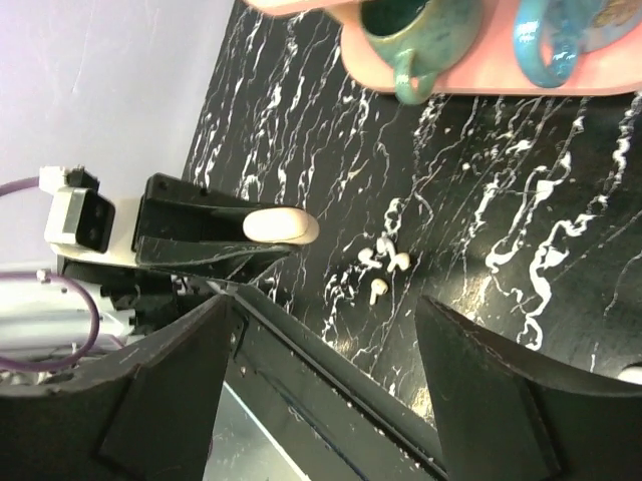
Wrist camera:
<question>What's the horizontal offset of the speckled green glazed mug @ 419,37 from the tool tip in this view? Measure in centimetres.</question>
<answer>8.5 centimetres to the right.</answer>
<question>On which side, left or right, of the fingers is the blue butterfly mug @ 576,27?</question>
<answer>Right.</answer>
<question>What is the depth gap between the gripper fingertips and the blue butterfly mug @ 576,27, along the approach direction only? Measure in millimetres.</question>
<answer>216 millimetres.</answer>
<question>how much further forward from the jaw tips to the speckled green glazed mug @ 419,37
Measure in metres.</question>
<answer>0.273 metres.</answer>
